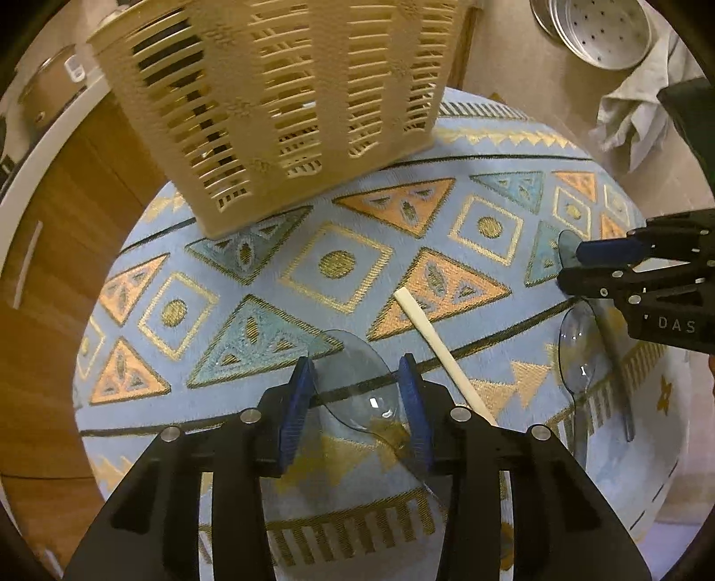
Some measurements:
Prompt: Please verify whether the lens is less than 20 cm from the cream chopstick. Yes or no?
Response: yes

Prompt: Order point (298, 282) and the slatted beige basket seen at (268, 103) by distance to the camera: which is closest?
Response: slatted beige basket seen at (268, 103)

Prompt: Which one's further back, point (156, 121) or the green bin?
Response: not in view

